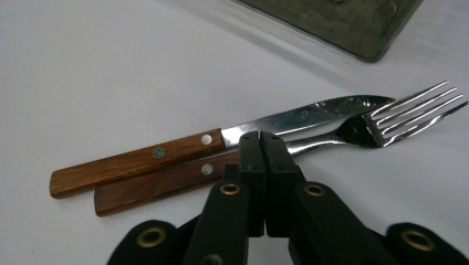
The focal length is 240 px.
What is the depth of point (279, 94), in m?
0.15
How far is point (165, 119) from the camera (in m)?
0.15
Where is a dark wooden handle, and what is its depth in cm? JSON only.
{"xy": [73, 179], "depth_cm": 13.0}
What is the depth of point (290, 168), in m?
0.07
